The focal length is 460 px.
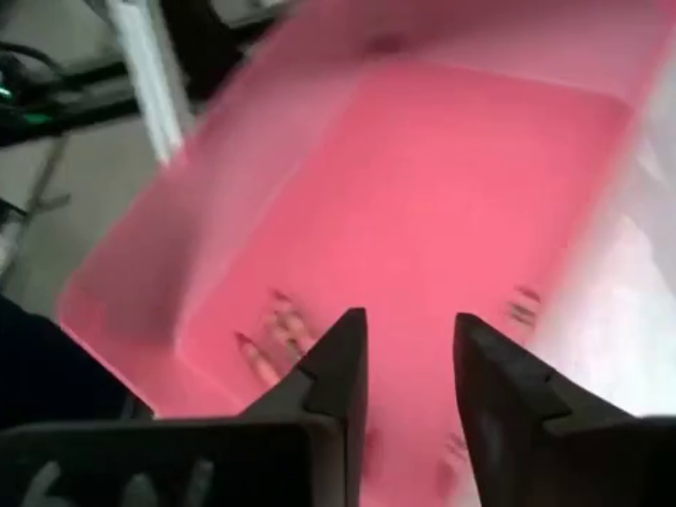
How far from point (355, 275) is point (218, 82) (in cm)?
18.6

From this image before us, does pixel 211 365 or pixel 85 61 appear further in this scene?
pixel 85 61

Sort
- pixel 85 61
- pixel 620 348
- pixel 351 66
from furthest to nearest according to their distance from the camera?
pixel 85 61 → pixel 351 66 → pixel 620 348

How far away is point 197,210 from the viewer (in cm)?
26.2

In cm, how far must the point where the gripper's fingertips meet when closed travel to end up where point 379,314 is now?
11.9

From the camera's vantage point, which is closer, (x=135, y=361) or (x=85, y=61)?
(x=135, y=361)

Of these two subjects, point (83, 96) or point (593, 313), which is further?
point (83, 96)

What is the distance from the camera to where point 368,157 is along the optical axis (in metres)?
0.276

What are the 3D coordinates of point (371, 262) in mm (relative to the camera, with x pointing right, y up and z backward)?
(18, -5, -243)

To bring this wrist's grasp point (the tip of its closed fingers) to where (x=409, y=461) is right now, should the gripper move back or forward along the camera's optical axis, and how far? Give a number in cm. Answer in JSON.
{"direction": "forward", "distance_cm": 8.2}

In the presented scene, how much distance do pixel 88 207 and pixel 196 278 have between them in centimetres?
178.5

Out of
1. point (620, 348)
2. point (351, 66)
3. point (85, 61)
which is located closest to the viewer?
point (620, 348)

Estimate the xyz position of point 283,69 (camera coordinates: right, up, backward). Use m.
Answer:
(-0.031, 0.107, -0.269)

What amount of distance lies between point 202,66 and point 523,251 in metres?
0.244

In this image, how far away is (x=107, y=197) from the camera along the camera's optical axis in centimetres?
180.3

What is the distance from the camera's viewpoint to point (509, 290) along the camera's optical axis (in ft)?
0.689

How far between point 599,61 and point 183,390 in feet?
0.875

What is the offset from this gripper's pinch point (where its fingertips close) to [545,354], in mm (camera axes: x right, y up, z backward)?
(76, -27, -93)

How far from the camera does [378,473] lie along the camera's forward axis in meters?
0.192

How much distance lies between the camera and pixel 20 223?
1.892 m

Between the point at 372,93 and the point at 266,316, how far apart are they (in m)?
0.157

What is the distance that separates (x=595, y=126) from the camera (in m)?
0.231

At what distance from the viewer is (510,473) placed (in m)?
0.072

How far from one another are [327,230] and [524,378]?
19.9 centimetres

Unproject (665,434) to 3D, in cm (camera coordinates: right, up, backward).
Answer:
(3.0, -1.7, -4.0)

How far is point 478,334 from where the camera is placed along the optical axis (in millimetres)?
88

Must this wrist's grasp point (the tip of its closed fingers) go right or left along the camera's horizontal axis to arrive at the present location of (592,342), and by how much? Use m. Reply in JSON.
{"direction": "right", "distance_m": 0.096}
